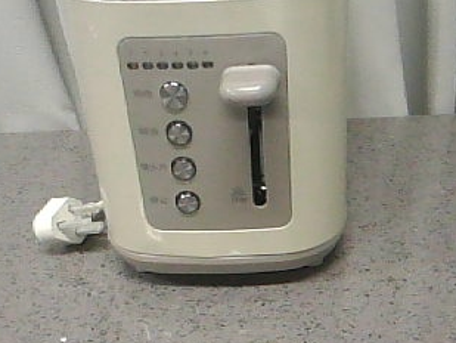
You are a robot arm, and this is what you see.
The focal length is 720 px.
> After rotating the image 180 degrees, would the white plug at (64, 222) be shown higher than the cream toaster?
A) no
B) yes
B) yes
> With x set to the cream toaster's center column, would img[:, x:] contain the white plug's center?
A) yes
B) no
B) no
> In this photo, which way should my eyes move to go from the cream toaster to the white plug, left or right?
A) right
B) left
B) left
